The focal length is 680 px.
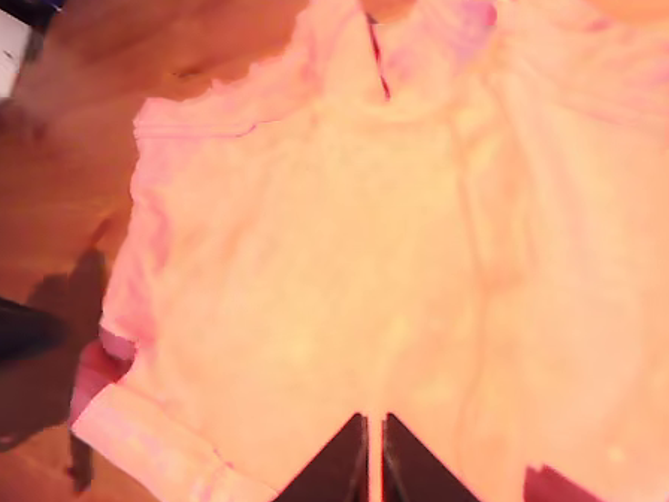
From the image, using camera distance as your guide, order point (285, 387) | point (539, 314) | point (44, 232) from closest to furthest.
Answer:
point (539, 314), point (285, 387), point (44, 232)

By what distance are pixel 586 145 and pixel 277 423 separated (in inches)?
6.93

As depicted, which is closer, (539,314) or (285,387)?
(539,314)

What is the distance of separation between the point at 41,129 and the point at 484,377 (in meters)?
0.565

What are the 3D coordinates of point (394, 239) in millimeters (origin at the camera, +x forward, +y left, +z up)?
(303, -27, 5)

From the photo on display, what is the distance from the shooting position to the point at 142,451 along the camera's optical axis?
365mm

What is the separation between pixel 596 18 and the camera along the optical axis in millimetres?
278

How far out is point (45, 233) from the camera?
577 mm

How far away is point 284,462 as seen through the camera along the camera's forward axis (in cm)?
29.6

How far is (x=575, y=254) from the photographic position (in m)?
0.245

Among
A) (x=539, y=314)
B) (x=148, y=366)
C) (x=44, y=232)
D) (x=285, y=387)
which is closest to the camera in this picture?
(x=539, y=314)

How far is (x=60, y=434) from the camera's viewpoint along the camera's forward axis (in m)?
0.444

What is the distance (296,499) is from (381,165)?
9.89 inches

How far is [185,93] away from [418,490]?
44.6 cm

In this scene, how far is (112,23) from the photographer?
651mm

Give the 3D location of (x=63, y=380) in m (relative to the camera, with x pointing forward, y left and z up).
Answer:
(0.468, 0.184, -0.088)

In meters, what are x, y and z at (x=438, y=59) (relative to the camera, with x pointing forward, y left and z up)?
(0.333, -0.050, 0.093)

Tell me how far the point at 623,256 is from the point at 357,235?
12.4cm

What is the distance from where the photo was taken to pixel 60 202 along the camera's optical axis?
1.898ft

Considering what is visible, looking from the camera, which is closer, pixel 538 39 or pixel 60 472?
pixel 538 39

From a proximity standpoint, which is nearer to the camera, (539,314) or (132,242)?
(539,314)

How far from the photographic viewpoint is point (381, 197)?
1.055ft

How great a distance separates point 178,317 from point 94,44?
37.9 cm
